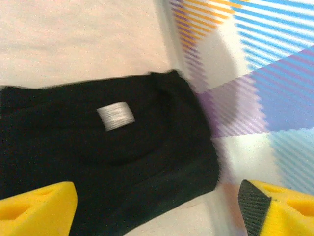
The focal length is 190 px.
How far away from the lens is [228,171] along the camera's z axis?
1.130ft

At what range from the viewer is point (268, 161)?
27.3 cm

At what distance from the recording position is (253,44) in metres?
0.255

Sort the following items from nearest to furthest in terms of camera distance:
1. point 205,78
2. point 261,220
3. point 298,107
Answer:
point 261,220 → point 298,107 → point 205,78

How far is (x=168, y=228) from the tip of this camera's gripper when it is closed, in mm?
207

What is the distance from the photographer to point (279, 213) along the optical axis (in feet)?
0.211

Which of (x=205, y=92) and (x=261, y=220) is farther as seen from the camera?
(x=205, y=92)

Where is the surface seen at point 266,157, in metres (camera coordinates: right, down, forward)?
(0.160, 0.057, 0.275)

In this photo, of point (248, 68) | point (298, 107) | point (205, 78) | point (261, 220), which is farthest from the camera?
point (205, 78)

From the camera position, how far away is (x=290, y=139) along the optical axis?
0.240 meters

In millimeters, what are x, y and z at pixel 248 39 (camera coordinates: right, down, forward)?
(128, -107, 259)

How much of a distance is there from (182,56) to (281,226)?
12.34 inches

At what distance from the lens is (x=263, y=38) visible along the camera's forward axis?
24.2 cm

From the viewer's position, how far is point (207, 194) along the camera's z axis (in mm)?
299

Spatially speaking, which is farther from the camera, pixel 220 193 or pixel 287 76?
pixel 220 193

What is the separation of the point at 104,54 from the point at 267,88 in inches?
8.79

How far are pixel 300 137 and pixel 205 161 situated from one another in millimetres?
117

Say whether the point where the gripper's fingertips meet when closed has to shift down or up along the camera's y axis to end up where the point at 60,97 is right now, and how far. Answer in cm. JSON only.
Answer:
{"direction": "up", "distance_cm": 5.9}

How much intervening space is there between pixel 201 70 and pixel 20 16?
27.8 centimetres

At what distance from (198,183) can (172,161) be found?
2.09 inches

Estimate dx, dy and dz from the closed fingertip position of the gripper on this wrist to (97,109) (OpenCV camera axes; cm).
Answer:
(-6.9, -4.7, 13.5)

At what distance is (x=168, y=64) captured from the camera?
0.998 feet

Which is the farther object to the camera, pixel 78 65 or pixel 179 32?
pixel 179 32

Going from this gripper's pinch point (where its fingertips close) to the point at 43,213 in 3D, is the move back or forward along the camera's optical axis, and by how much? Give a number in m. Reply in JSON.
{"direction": "back", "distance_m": 0.024}

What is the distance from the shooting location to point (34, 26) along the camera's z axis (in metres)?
0.234

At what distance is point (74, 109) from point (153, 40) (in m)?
0.164

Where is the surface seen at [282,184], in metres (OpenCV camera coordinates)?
(0.175, 0.090, 0.261)
